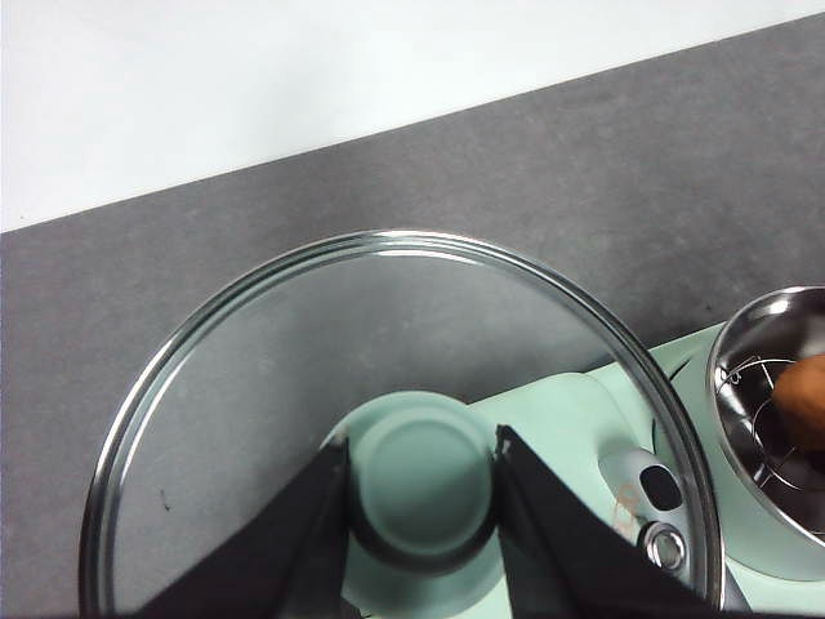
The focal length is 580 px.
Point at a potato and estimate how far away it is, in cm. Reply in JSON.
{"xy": [805, 401], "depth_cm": 34.7}
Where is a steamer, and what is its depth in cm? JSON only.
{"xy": [759, 324], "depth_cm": 35.5}
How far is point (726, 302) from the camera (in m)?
0.505
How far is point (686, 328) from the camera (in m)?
0.493
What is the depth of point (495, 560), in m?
0.110
